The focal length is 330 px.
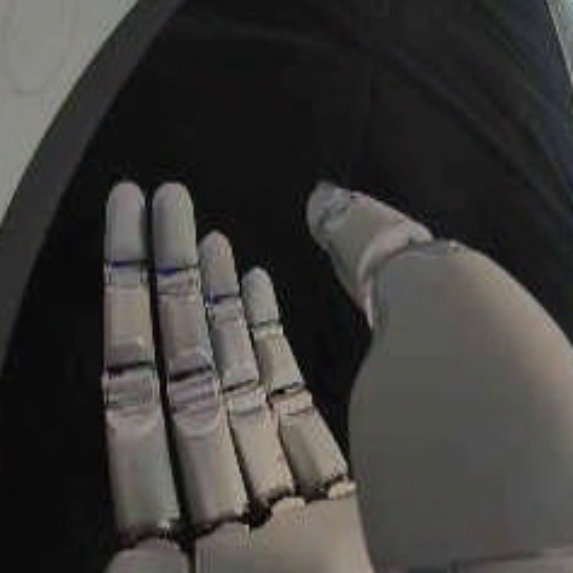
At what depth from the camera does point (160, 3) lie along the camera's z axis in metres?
0.272

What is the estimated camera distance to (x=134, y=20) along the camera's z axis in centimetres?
24.2

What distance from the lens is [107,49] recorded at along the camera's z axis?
0.224 metres

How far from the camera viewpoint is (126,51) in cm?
25.7
